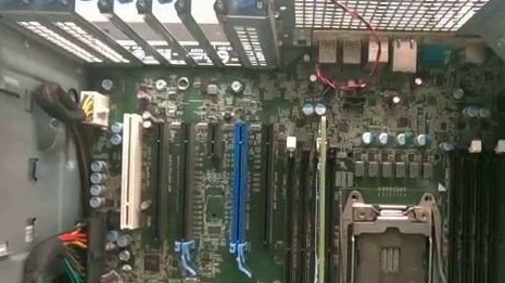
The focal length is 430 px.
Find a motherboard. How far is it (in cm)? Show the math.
Position in the image: (279, 200)
Opposite edges: (107, 236), (503, 217)
Size in pixels = sqrt((503 - 107)**2 + (236 - 217)**2) = 396 px
Real size ~ 30.1 cm
Depth = focal length * real size / size in pixels = 430 * 30.1 / 396 = 32.7 cm
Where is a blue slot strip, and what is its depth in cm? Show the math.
Position in the image: (238, 227)
Opposite edges: (237, 124), (240, 270)
Size in pixels = sqrt((240 - 237)**2 + (270 - 124)**2) = 146 px
Real size ~ 10.8 cm
Depth = focal length * real size / size in pixels = 430 * 10.8 / 146 = 31.8 cm
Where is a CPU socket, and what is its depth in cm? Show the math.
Position in the image: (392, 267)
Opposite edges: (340, 257), (441, 260)
Size in pixels = sqrt((441 - 340)**2 + (260 - 257)**2) = 101 px
Real size ~ 7.7 cm
Depth = focal length * real size / size in pixels = 430 * 7.7 / 101 = 32.8 cm
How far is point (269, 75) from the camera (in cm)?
33.0
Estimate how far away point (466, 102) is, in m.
0.329
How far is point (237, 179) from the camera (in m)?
0.321
